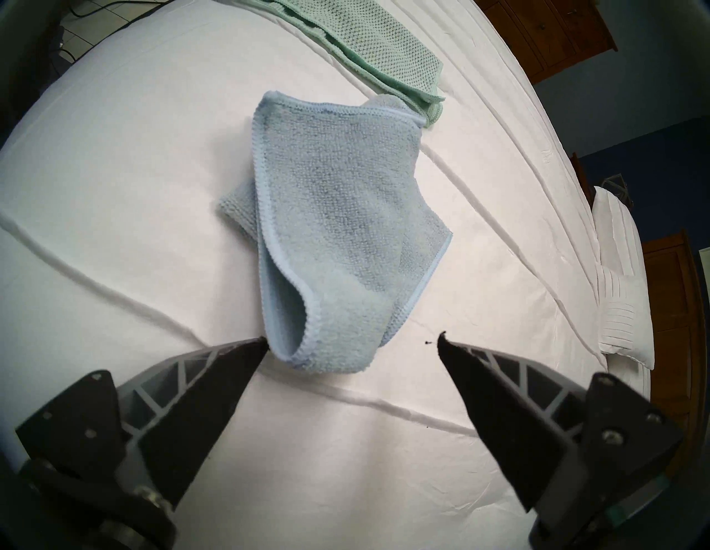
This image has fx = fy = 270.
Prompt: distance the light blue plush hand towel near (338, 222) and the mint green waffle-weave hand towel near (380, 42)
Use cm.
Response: 21.7

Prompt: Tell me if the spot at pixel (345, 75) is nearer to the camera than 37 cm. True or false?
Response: true

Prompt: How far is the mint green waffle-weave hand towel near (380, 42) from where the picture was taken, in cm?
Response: 23.1

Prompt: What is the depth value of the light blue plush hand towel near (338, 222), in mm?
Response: 136

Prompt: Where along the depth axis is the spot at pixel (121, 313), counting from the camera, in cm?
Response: 9.4

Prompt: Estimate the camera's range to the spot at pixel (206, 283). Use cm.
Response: 11.4

